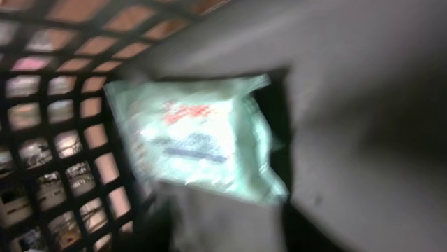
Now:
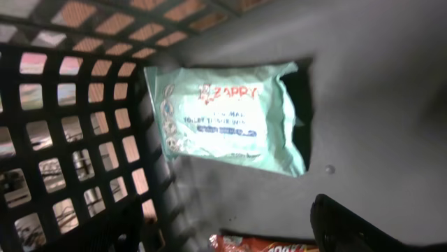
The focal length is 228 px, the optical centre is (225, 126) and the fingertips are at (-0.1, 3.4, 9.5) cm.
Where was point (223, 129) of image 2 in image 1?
[191, 152]
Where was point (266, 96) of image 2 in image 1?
[232, 117]
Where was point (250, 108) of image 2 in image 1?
[216, 130]
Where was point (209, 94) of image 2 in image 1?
[173, 113]
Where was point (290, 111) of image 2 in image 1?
[264, 133]
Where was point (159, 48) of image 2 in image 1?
[123, 60]
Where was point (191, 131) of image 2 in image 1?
[159, 153]
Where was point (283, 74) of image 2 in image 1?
[251, 90]
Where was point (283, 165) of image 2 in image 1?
[260, 195]
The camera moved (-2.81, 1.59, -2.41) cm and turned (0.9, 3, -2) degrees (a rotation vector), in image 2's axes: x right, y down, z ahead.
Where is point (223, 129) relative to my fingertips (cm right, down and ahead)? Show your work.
Match in image 1: (191, 152)
Lens distortion: small
Without the rotation = (191, 152) rotated by (-0.9, -3, 2) degrees = (178, 154)
Disparity in x = 178 - 223 = -45 px
Pixels from centre = 178 - 225 = -47 px
Depth = (focal length · move right - pixels from centre · move ahead) / disparity = (228 · (-2.81) - (-47) · (-2.41)) / (-45) = (-640.68 - 113.27) / (-45) = -753.95 / (-45) = 16.8 cm
Right of the camera = (x - centre x) · depth / focal length = (223 - 225) · 16.8 / 228 = -0.1 cm
Down from the camera = (y - centre y) · depth / focal length = (129 - 126) · 16.8 / 228 = 0.2 cm
From the fingertips = (right, down, depth) - fingertips = (-0.1, 0.2, 16.8) - (-0.1, 3.4, 9.5) = (0.0, -3.2, 7.3) cm
Would closing now pinch that exact spot? no
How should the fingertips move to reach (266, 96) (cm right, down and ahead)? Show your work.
Match in image 1: (232, 117)
Lens distortion: small
Without the rotation = (232, 117) rotated by (-0.9, -3, 2) degrees = (220, 121)
Disparity in x = 220 - 266 = -46 px
Pixels from centre = 220 - 225 = -5 px
Depth = (focal length · move right - pixels from centre · move ahead) / disparity = (228 · (-2.81) - (-5) · (-2.41)) / (-46) = (-640.68 - 12.05) / (-46) = -652.73 / (-46) = 14.2 cm
Right of the camera = (x - centre x) · depth / focal length = (266 - 225) · 14.2 / 228 = 2.6 cm
Down from the camera = (y - centre y) · depth / focal length = (96 - 126) · 14.2 / 228 = -1.9 cm
From the fingertips = (right, down, depth) - fingertips = (2.6, -1.9, 14.2) - (-0.1, 3.4, 9.5) = (2.7, -5.3, 4.7) cm
Would closing now pinch that exact spot? no
